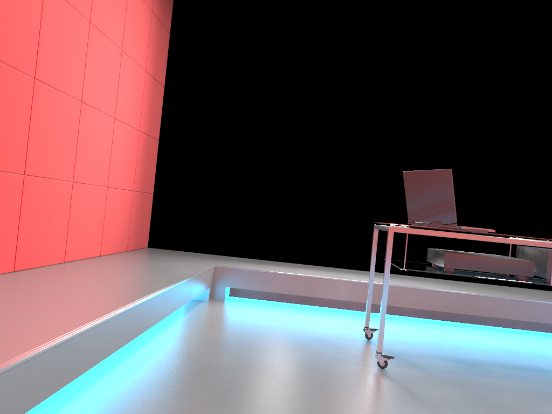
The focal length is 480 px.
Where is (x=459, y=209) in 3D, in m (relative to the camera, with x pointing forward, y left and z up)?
(4.22, -1.62, -0.02)

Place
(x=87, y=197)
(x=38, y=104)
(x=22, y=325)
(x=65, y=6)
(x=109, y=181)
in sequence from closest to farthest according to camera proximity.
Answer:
(x=22, y=325) < (x=38, y=104) < (x=65, y=6) < (x=87, y=197) < (x=109, y=181)

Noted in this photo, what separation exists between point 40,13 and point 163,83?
1979mm

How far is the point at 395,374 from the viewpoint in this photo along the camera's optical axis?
86.3 inches

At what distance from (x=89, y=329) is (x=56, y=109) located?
160 centimetres

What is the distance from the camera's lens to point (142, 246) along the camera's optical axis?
429 cm

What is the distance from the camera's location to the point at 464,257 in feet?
7.85

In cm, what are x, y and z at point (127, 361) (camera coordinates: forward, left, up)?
(200, 62, -65)

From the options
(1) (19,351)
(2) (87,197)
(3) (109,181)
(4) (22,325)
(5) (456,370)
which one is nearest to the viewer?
(1) (19,351)

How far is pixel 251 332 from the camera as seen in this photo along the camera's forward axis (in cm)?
270

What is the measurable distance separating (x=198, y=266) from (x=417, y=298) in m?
1.60

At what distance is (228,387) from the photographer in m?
1.83

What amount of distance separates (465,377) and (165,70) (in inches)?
141

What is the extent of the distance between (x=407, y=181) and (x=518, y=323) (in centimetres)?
183

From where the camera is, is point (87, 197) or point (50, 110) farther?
point (87, 197)

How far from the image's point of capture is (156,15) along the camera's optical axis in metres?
4.06

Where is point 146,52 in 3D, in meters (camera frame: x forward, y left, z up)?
(3.93, 1.07, 1.27)

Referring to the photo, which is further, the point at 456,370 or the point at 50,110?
the point at 50,110

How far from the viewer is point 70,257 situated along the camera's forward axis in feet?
9.88

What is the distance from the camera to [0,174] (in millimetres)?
2269

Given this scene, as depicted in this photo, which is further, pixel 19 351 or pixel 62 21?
pixel 62 21

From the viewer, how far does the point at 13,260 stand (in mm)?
2433

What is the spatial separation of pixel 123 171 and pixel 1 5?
1668mm
